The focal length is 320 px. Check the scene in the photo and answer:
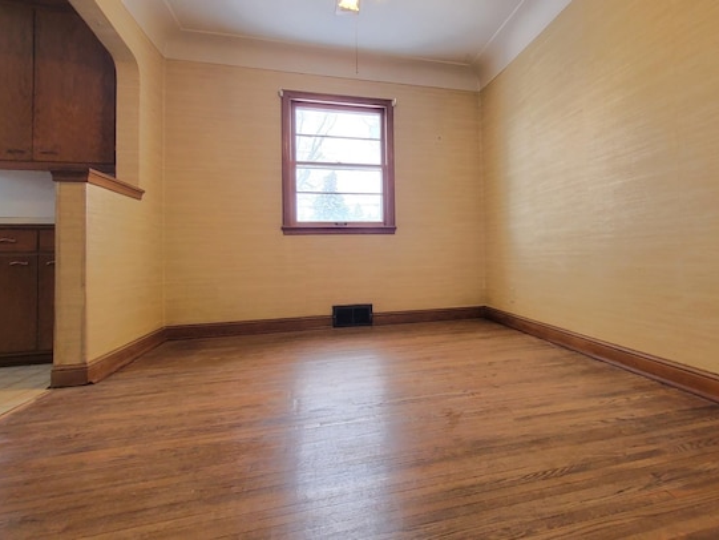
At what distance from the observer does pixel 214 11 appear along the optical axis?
2.74 m

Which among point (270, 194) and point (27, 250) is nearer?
point (27, 250)

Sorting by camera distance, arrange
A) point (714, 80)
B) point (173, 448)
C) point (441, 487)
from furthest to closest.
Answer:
1. point (714, 80)
2. point (173, 448)
3. point (441, 487)

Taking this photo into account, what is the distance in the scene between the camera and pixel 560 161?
8.77 feet

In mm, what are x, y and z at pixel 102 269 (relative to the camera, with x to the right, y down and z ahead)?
(-1659, -2, 2017)

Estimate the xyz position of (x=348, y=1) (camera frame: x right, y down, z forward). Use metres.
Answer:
(-0.09, -2.19, 2.64)

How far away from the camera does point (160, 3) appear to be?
8.50 feet

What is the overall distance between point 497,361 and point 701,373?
3.26 feet

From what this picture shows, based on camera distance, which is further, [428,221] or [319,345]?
[428,221]

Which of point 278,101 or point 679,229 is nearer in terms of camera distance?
point 679,229

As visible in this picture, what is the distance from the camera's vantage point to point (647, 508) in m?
0.96

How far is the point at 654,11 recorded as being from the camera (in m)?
1.95

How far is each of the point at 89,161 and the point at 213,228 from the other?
105 centimetres

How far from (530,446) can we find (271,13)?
3.58 m

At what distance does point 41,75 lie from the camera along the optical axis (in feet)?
7.96

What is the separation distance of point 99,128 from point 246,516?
3014mm

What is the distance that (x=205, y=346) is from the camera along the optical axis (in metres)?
2.76

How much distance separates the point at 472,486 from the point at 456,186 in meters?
3.20

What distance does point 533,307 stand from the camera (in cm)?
303

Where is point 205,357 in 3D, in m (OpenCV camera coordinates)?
(-1.20, 0.68, 2.46)

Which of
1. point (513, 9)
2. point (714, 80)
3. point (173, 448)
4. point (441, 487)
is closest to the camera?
point (441, 487)

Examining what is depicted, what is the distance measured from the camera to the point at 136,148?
2498mm

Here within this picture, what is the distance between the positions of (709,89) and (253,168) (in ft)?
10.5
